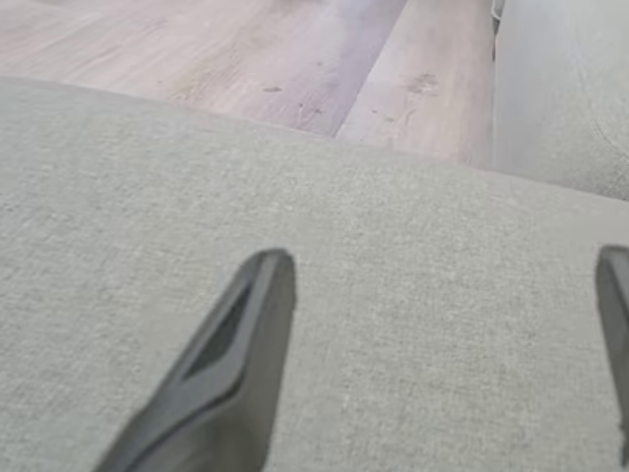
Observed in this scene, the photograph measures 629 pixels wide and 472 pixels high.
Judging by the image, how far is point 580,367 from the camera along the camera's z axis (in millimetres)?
260

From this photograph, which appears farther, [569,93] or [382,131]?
[382,131]

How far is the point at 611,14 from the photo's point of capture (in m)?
0.885

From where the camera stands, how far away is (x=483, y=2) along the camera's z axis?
2226 mm

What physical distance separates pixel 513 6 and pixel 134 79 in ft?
2.235

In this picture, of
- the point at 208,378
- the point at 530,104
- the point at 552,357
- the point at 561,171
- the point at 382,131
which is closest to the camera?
the point at 208,378

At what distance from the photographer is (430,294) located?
0.951 feet

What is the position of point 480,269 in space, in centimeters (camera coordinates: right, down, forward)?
(6.9, 1.4, 31.0)

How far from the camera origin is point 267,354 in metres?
0.094

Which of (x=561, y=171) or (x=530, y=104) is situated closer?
(x=561, y=171)

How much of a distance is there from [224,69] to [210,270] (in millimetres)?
1225

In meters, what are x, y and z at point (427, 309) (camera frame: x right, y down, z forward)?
(0.042, 0.027, 0.281)

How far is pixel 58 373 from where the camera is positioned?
24.0 cm

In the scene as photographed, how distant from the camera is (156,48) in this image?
1490 mm

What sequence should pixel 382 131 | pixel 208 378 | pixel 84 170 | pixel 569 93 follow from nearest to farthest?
1. pixel 208 378
2. pixel 84 170
3. pixel 569 93
4. pixel 382 131

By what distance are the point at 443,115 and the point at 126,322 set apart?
1237 mm

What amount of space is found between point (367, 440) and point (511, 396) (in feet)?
0.173

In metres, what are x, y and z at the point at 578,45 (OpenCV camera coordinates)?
(0.293, -0.213, 0.809)

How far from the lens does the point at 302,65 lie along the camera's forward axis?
154.5cm

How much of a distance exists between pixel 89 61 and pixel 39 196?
44.64 inches

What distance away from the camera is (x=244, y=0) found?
6.047 feet

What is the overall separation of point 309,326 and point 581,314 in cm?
10.8

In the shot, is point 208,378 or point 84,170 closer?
point 208,378
